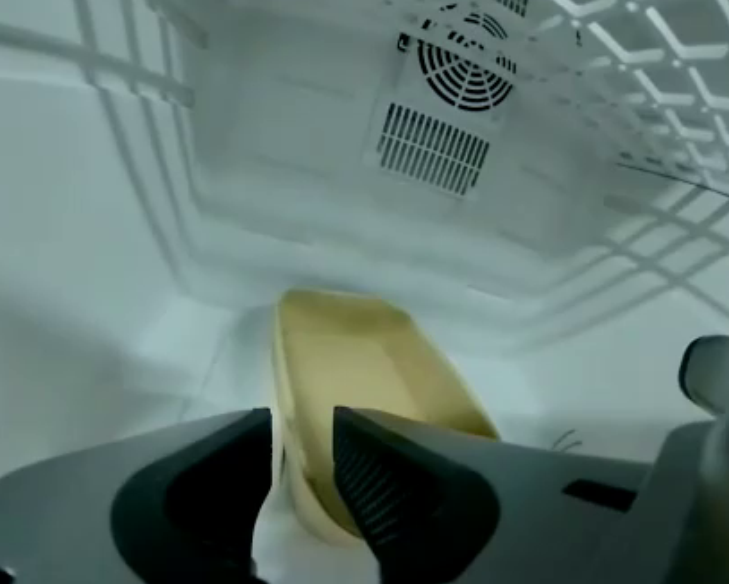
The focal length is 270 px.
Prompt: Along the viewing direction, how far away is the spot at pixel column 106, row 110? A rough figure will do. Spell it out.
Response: Six centimetres

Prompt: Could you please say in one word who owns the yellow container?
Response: Unknown

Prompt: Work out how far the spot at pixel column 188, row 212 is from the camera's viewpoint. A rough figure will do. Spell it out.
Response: Eighteen centimetres

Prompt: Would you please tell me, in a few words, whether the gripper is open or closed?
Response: Partly open

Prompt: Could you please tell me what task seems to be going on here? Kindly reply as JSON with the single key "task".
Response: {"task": "reaching for a yellow tray inside what looks like a fridge or freezer"}

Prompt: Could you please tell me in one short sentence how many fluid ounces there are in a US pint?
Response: There are 16 US fluid ounces in a US pint.

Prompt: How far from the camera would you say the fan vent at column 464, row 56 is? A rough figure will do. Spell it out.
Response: Sixteen centimetres

